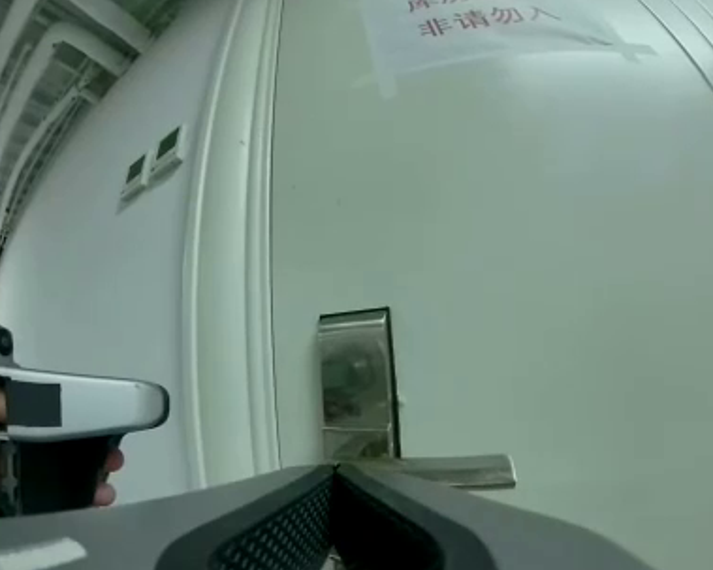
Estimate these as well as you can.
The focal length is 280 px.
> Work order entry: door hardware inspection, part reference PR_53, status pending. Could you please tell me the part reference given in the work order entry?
The part reference in the work order entry is PR_53.
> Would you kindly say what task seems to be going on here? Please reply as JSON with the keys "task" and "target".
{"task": "operating a door, probably to open it", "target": "metal door handle"}
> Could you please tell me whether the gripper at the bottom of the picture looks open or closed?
Nearly or fully closed
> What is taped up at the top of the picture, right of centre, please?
A paper sign with red Chinese writing
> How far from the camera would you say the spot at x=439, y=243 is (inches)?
Approx. 9.6 inches.
